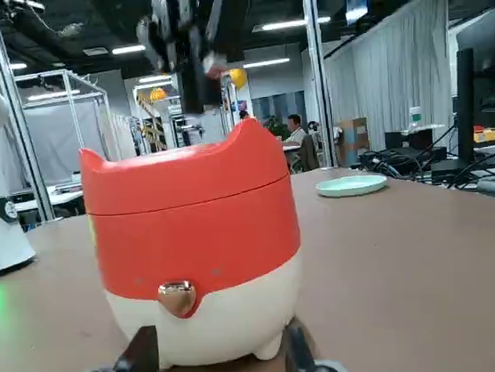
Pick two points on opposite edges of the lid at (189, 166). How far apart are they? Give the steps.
Real span ~ 14.5 cm
Edges: (83, 186), (282, 150)
Span in pixels = sqrt((282 - 83)**2 + (186 - 150)**2) = 202 px
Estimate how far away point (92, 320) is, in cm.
41.4
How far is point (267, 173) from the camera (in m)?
0.236
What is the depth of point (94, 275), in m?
0.590
